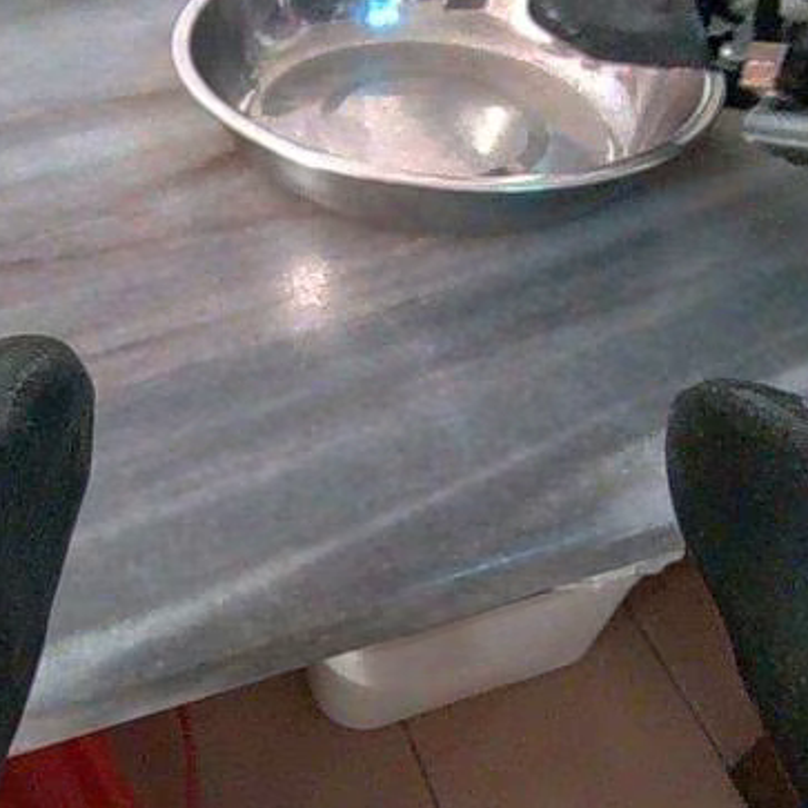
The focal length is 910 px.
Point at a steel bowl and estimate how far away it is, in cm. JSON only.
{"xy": [388, 67], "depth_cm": 29.3}
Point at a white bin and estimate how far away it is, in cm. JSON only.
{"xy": [368, 688], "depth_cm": 74.8}
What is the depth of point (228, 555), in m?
0.162
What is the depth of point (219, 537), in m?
0.165
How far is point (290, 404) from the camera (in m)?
0.188
